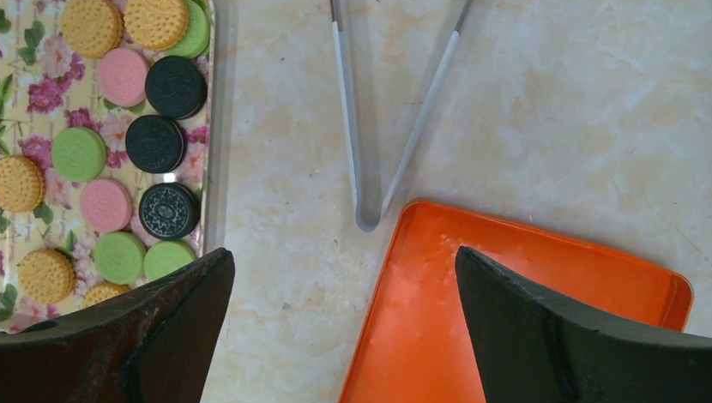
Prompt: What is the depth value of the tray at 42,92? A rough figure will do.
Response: 31 cm

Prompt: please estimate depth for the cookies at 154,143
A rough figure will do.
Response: 28 cm

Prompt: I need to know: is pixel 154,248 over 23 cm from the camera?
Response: Yes

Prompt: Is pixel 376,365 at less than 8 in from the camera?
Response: No

